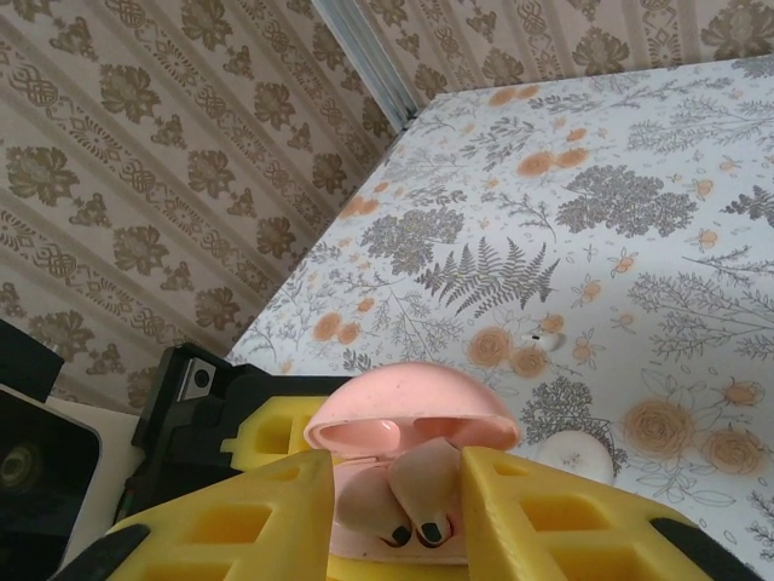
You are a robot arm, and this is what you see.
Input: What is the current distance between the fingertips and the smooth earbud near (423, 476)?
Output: 0.2 in
